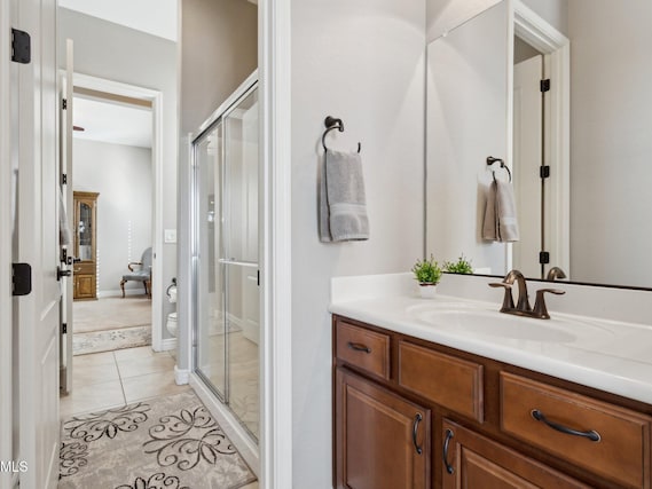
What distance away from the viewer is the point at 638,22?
114 centimetres

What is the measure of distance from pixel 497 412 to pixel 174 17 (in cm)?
397

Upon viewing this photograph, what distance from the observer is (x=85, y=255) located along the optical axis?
6367 mm

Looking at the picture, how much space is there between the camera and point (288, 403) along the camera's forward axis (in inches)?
53.7

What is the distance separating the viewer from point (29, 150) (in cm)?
93

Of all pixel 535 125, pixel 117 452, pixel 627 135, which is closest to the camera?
pixel 627 135

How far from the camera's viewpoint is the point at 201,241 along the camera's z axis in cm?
263

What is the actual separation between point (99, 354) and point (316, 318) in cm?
294

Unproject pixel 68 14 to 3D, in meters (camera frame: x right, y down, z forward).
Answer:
(-2.27, -2.02, 3.06)

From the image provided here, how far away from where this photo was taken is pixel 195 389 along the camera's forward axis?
253 centimetres

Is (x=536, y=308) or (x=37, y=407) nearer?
(x=37, y=407)

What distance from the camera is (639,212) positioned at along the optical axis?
1126mm

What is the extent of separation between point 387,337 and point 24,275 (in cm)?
106

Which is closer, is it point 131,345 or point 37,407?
point 37,407

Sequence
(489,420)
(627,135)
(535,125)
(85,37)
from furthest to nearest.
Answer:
(85,37), (535,125), (627,135), (489,420)

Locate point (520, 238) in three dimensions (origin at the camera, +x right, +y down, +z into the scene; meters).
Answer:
(0.76, -0.02, 1.44)

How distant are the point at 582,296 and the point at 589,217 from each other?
0.27 metres

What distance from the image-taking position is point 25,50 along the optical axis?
0.93 metres

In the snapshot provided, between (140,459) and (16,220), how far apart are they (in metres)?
1.36

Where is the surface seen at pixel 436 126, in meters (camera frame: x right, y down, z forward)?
(0.52, -0.57, 1.74)

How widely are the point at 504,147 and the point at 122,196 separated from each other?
23.7ft

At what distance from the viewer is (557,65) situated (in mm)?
1329

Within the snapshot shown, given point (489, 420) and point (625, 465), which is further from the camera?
point (489, 420)
